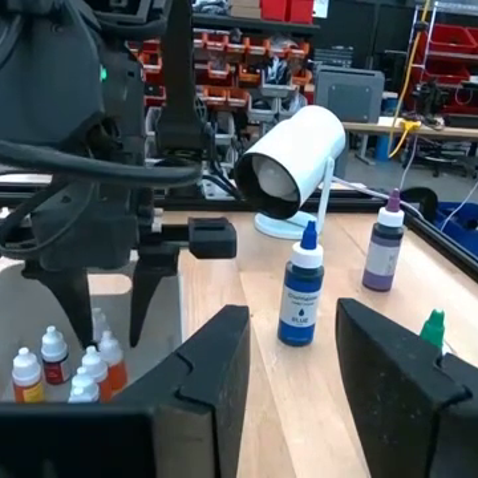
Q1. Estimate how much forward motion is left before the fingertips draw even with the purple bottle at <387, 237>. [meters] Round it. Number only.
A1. 0.33

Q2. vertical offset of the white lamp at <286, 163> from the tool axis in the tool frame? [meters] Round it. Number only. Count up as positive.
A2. -0.04

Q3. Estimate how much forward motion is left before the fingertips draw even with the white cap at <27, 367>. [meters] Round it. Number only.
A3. 0.14

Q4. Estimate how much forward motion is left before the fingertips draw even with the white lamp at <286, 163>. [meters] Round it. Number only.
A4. 0.42

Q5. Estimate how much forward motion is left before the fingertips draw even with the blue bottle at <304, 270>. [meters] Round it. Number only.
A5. 0.23

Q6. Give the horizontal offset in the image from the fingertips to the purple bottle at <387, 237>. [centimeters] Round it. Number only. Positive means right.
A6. 13

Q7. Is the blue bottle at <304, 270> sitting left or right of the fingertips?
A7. right

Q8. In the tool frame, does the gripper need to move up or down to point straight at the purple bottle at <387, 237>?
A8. down

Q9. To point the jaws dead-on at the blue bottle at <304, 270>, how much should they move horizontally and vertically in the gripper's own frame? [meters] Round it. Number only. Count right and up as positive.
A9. (0.03, -0.09)

